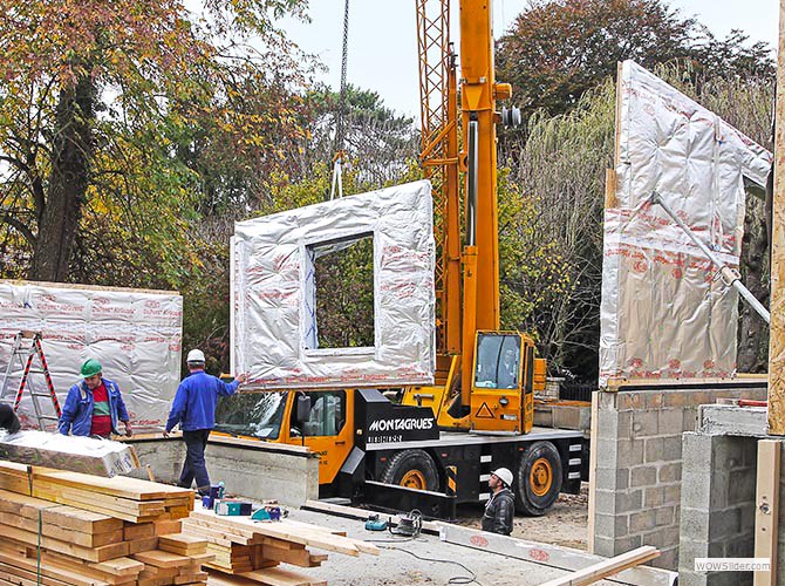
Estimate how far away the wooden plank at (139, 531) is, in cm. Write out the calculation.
Edges: (123, 531), (155, 531)
Real size ≈ 22.6 cm
Size in the image = 155 - 123 = 32 px
Focal length ≈ 900 px
Depth = focal length · real size / size in the image = 900 · 22.6 / 32 = 635.6 cm
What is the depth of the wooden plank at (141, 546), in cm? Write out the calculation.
Edges: (128, 548), (157, 542)
Real size ≈ 20.9 cm
Size in the image = √((157 - 128)² + (548 - 542)²) = 30 px
Depth = focal length · real size / size in the image = 900 · 20.9 / 30 = 627.0 cm
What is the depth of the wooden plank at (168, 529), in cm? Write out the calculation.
Edges: (154, 529), (182, 525)
Real size ≈ 20.1 cm
Size in the image = √((182 - 154)² + (529 - 525)²) = 28 px
Depth = focal length · real size / size in the image = 900 · 20.1 / 28 = 646.1 cm
